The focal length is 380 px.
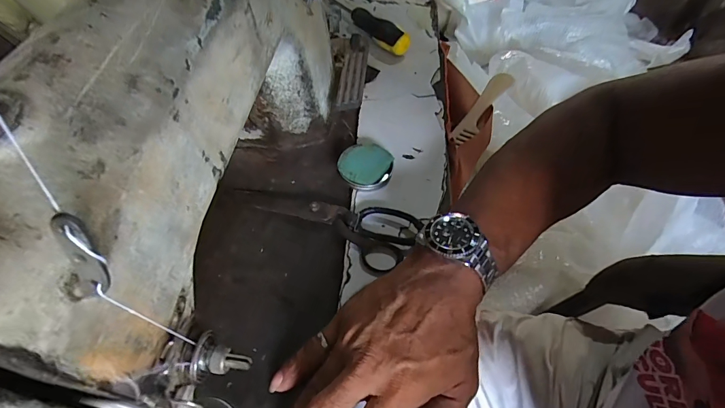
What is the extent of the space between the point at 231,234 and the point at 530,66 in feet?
3.52

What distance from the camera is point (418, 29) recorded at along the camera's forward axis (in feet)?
1.77

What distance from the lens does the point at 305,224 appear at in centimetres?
36.3

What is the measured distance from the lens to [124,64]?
138mm

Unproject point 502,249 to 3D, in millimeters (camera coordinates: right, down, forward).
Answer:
(104, 33, 282)

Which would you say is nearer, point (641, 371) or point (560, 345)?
point (641, 371)

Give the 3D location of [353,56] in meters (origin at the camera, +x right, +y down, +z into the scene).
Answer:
(-0.009, -0.164, 0.424)

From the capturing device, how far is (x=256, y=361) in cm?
29.4

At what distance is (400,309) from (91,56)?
215mm

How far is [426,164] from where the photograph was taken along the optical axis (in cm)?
40.0

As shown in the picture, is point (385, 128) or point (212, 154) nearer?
point (212, 154)

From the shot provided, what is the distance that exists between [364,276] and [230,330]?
118mm

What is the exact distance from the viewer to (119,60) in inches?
5.45

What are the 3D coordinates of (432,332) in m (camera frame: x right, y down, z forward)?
(0.047, 0.085, 0.252)

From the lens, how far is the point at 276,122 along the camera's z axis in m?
0.38

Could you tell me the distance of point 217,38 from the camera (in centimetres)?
17.7

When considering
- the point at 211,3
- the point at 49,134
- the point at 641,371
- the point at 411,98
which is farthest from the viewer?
the point at 411,98

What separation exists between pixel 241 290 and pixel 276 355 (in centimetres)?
6.6

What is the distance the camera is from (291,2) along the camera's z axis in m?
0.28

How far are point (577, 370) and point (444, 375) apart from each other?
0.32 metres

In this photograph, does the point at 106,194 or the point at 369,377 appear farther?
the point at 369,377

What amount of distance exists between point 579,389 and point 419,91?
0.40 m

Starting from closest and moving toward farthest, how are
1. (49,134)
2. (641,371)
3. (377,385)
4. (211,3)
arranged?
1. (49,134)
2. (211,3)
3. (377,385)
4. (641,371)
